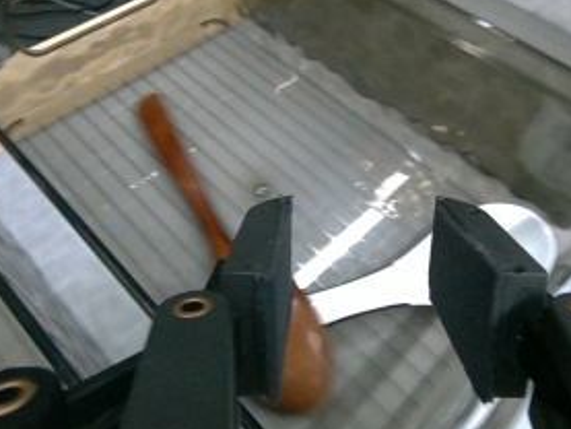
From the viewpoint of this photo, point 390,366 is eighteen centimetres away.
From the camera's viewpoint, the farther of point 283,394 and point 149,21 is point 149,21.
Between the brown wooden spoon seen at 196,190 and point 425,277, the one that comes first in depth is point 425,277.
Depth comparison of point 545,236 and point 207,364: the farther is point 545,236.
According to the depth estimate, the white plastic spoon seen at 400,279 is nineteen centimetres from the camera.
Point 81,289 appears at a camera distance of twenty centimetres.
